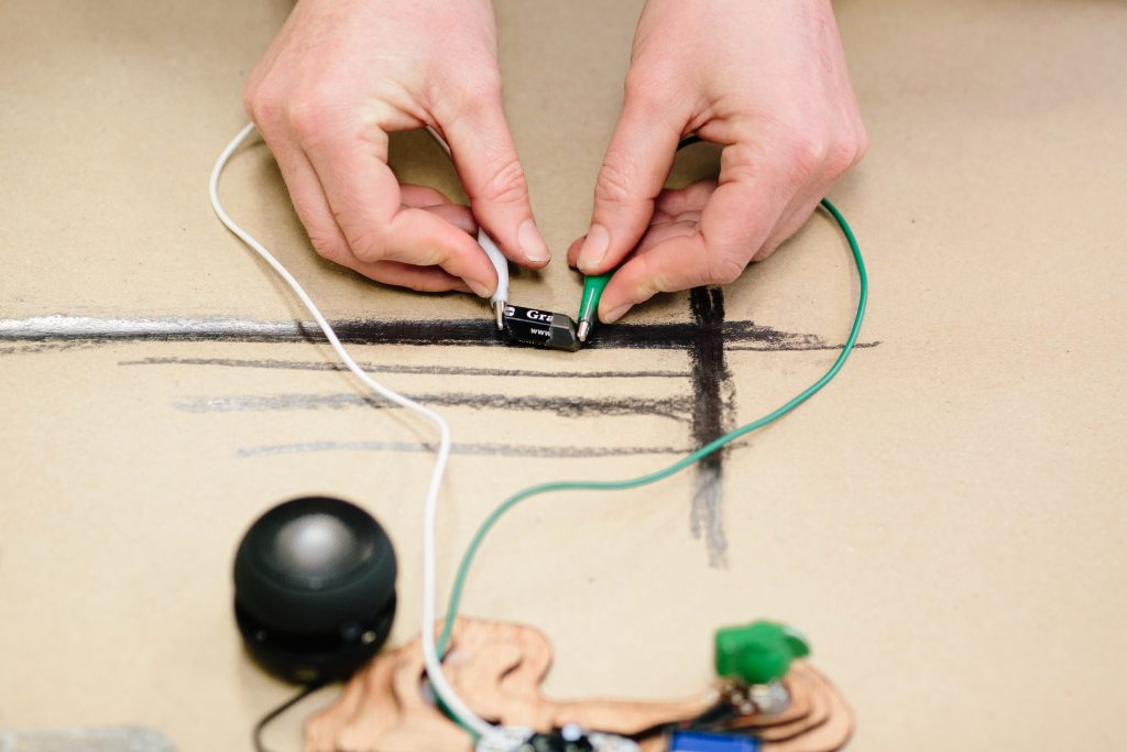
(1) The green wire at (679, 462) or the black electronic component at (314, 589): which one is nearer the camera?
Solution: The black electronic component is nearer.
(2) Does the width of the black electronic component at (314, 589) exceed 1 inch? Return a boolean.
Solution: true
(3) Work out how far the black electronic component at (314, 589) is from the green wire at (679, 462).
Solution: Roughly 145 millimetres.
